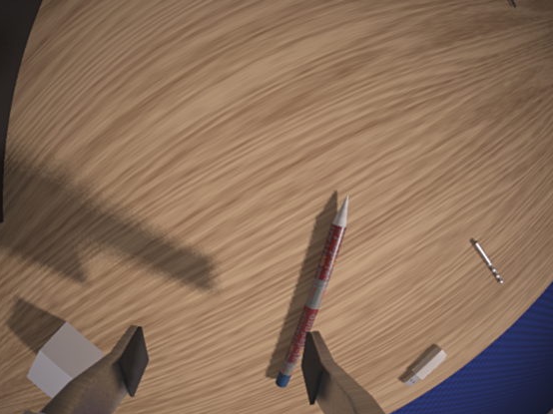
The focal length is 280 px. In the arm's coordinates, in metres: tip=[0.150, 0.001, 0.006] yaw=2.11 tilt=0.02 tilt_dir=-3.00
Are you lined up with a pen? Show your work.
Pen: pixel (314, 294)
Going straight down, the gripper lands at: (227, 304)
Gap right in the image ≈ 0.051 m
Gap up in the image ≈ 0.011 m
Image right, in the arm's axes = (cos(yaw), sin(yaw)) = (cos(2.11), sin(2.11)) = (-0.513, 0.858)
Image up, in the arm's axes = (-sin(yaw), cos(yaw)) = (-0.858, -0.513)
Move = gap right × image right + gap up × image up = 0.051 × (-0.513, 0.858) + 0.011 × (-0.858, -0.513) = (-0.036, 0.038) m
Target = tip + move = (0.150, 0.001) + (-0.036, 0.038) = (0.114, 0.039) m
Distance to move = √((-0.036)² + 0.038²) = 0.052 m
Lined up (within 0.02 m)? 0.052 ≥ 0.02, so no
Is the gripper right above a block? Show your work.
Block: pixel (63, 359)
Going straight down, the gripper lands at: (227, 304)
Gap right in the image ≈ -0.112 m
Gap up in the image ≈ -0.035 m
Image right, in the arm's axes = (cos(yaw), sin(yaw)) = (cos(2.11), sin(2.11)) = (-0.513, 0.858)
Image up, in the arm's axes = (-sin(yaw), cos(yaw)) = (-0.858, -0.513)
Move = gap right × image right + gap up × image up = -0.112 × (-0.513, 0.858) + (-0.035) × (-0.858, -0.513) = (0.087, -0.078) m
Target = tip + move = (0.150, 0.001) + (0.087, -0.078) = (0.237, -0.077) m
Distance to move = √(0.087² + (-0.078)²) = 0.117 m
Lined up (within 0.02 m)? 0.117 ≥ 0.02, so no
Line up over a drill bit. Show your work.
Drill bit: pixel (486, 259)
Going straight down, the gripper lands at: (227, 304)
Gap right in the image ≈ 0.197 m
Gap up in the image ≈ 0.029 m
Image right, in the arm's axes = (cos(yaw), sin(yaw)) = (cos(2.11), sin(2.11)) = (-0.513, 0.858)
Image up, in the arm's axes = (-sin(yaw), cos(yaw)) = (-0.858, -0.513)
Move = gap right × image right + gap up × image up = 0.197 × (-0.513, 0.858) + 0.029 × (-0.858, -0.513) = (-0.126, 0.154) m
Target = tip + move = (0.150, 0.001) + (-0.126, 0.154) = (0.024, 0.155) m
Distance to move = √((-0.126)² + 0.154²) = 0.199 m
Lined up before the move (within 0.02 m)? 0.199 ≥ 0.02, so no
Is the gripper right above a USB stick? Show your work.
USB stick: pixel (425, 366)
Going straight down, the gripper lands at: (227, 304)
Gap right in the image ≈ 0.161 m
Gap up in the image ≈ -0.064 m
Image right, in the arm's axes = (cos(yaw), sin(yaw)) = (cos(2.11), sin(2.11)) = (-0.513, 0.858)
Image up, in the arm's axes = (-sin(yaw), cos(yaw)) = (-0.858, -0.513)
Move = gap right × image right + gap up × image up = 0.161 × (-0.513, 0.858) + (-0.064) × (-0.858, -0.513) = (-0.028, 0.171) m
Target = tip + move = (0.150, 0.001) + (-0.028, 0.171) = (0.122, 0.172) m
Distance to move = √((-0.028)² + 0.171²) = 0.173 m
Lined up (within 0.02 m)? 0.173 ≥ 0.02, so no
